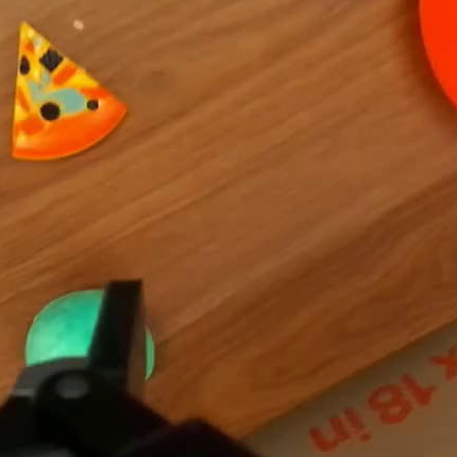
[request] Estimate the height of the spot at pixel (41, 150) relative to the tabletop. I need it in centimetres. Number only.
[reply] 1.5
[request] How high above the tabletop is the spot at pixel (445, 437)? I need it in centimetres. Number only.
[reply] 6.6
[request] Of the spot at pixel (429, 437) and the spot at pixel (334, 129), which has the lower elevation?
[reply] spot at pixel (334, 129)
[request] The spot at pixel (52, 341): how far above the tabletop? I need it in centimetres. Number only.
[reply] 4.9
